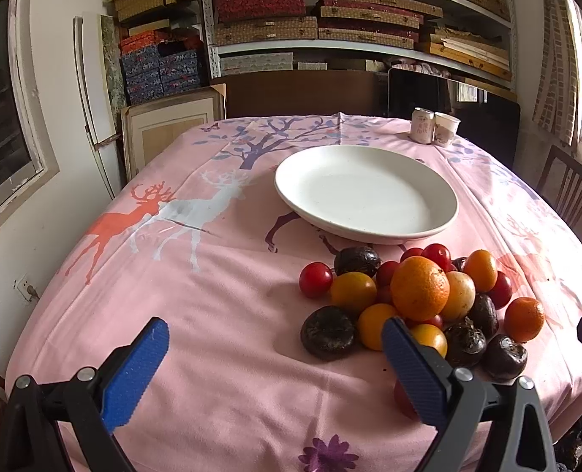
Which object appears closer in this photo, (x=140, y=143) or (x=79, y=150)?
(x=79, y=150)

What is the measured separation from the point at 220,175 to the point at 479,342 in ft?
1.418

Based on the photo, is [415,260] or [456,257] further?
[456,257]

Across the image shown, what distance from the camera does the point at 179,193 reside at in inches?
15.07

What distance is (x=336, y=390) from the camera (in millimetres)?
149

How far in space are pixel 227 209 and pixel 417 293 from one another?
0.267 meters

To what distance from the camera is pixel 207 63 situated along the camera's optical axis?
1160 mm

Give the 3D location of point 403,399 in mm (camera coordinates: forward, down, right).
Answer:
(128, 101, 73)

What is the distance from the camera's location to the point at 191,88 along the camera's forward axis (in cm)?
127.2

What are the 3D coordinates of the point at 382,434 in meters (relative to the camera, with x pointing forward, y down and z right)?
(0.117, 0.119, 0.058)

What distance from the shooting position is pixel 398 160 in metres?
0.411

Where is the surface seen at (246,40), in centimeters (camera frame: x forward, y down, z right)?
(106.0, -102.7, -20.9)

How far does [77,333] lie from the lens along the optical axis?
6.57 inches

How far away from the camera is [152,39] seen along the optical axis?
1.072m

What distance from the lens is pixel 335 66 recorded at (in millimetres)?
1249

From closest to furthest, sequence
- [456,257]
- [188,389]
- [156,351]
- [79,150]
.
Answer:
[156,351]
[188,389]
[456,257]
[79,150]

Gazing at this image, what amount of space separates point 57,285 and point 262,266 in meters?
0.254

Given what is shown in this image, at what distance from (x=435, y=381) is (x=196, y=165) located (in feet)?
1.649

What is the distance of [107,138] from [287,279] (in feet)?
5.091

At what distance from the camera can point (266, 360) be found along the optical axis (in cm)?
17.2

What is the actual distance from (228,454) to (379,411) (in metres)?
0.099

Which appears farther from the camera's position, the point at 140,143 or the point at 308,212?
the point at 140,143

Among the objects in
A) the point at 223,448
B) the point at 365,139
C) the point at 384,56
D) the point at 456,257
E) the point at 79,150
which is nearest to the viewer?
the point at 223,448
